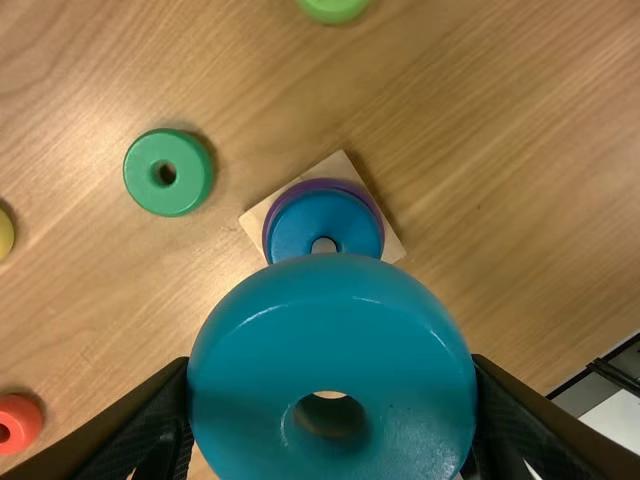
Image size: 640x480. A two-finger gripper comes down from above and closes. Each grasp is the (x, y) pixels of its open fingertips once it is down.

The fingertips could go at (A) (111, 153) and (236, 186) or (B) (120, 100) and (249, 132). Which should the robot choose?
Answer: A

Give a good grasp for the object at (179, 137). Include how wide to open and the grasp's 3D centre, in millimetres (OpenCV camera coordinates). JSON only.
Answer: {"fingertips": [[164, 113], [182, 230]], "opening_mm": 80, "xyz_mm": [-103, -44, 268]}

